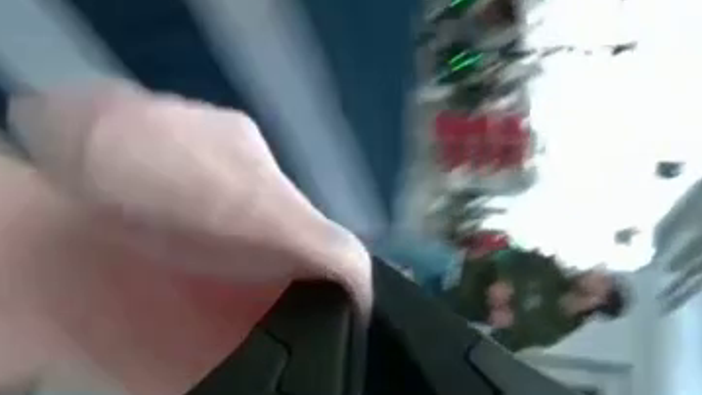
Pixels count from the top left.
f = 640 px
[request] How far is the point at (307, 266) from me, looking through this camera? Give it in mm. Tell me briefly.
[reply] Looking through the camera, the point at (307, 266) is about 92 millimeters away.
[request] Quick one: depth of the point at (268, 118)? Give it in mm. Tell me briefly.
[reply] The estimated depth of the point at (268, 118) from the camera is 266 millimeters.
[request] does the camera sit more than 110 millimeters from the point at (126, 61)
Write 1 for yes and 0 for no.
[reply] 1
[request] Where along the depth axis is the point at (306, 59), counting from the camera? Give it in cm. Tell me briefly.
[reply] The range from the camera to the point at (306, 59) is 22.1 centimeters.
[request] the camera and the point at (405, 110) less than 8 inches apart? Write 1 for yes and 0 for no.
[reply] 0
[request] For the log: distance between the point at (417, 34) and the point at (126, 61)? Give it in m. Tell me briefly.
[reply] The point at (126, 61) lies at a distance from the point at (417, 34) of about 0.255 meters.
